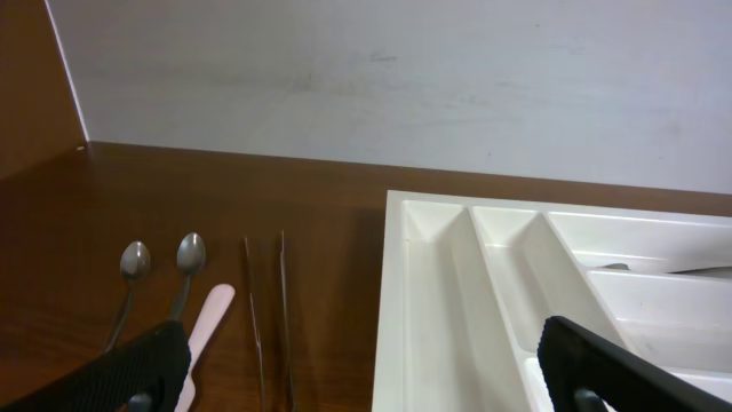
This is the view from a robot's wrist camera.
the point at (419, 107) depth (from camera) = 0.572 m
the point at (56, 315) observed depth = 0.313 m
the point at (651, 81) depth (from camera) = 0.525 m
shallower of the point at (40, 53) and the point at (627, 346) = the point at (627, 346)
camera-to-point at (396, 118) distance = 0.584 m
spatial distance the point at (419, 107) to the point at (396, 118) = 0.039 m
